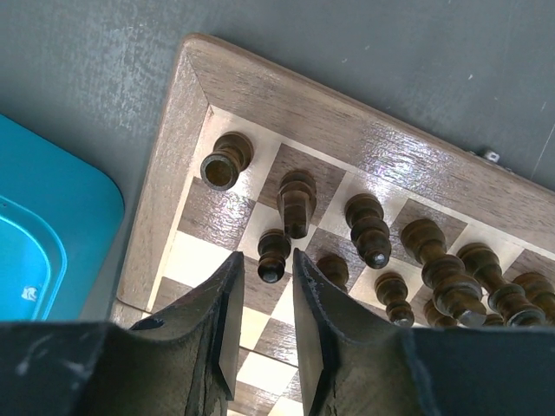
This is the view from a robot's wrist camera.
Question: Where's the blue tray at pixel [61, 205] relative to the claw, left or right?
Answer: Left.

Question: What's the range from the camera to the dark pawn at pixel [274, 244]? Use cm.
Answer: 15.1 centimetres.

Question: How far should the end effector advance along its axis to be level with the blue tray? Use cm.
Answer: 1.7 centimetres.

